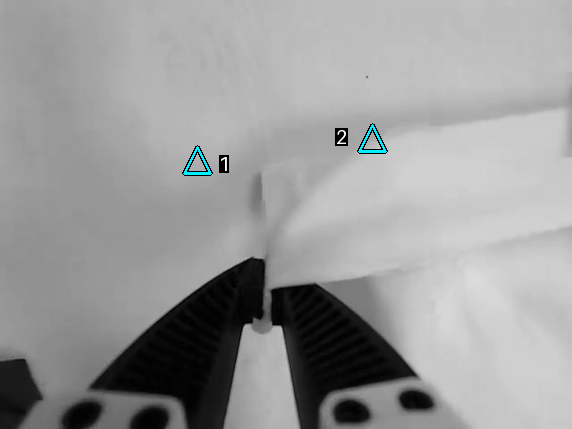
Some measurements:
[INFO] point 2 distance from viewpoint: 17 cm
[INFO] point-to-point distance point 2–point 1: 8 cm
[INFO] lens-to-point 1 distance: 18 cm
